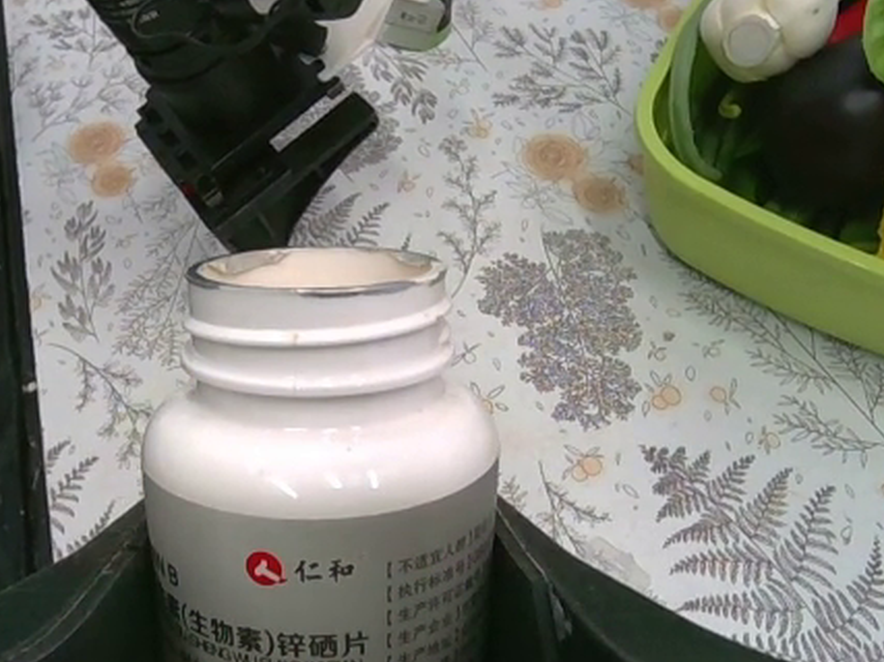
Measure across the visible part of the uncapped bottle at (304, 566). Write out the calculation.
Physical size ~ 4.6 cm
Edge pixels: (154, 566), (491, 566)
Size in the image = 491 - 154 = 337 px
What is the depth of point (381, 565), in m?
0.097
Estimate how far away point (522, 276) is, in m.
0.463
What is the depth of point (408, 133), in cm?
52.8
